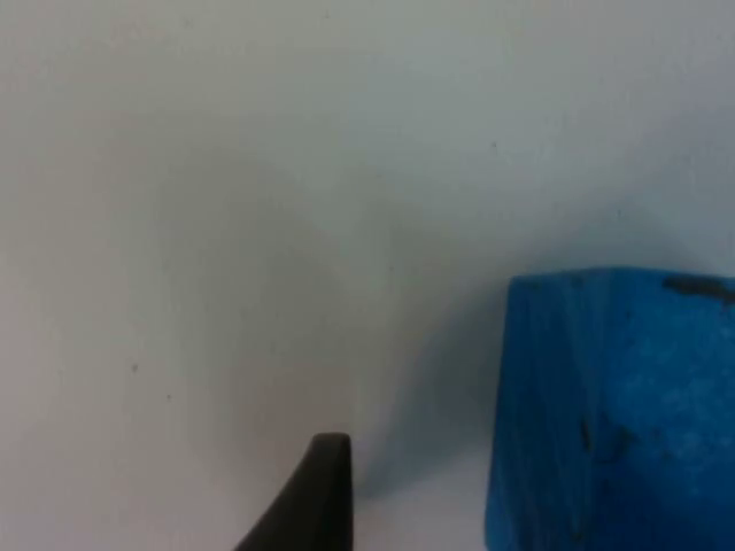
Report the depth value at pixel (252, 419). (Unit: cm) 12.2cm.
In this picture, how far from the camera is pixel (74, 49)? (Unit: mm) 123mm.
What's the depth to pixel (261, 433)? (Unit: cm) 12.2cm.
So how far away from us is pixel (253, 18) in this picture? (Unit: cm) 12.4cm.
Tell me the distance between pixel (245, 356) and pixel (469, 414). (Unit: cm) 4.0cm.
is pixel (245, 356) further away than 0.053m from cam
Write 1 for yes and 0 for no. 1
